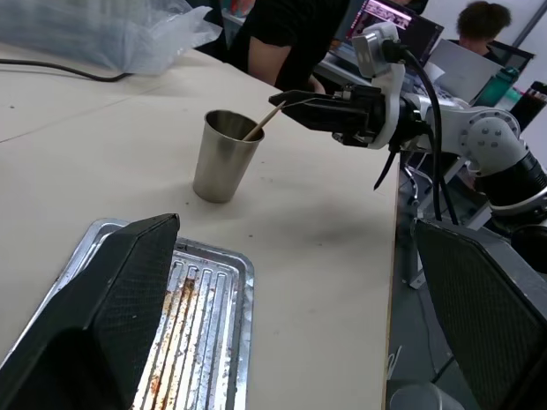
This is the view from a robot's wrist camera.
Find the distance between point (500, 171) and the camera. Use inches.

Its depth is about 14.6 inches.

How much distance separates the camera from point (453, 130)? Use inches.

I'd estimate 14.3 inches.

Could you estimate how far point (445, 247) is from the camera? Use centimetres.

Somewhere near 8.4 centimetres.

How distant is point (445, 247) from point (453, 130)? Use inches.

12.9 inches

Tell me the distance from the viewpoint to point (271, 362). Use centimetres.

Looks like 24.2 centimetres.

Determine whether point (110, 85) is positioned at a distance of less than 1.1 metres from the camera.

yes

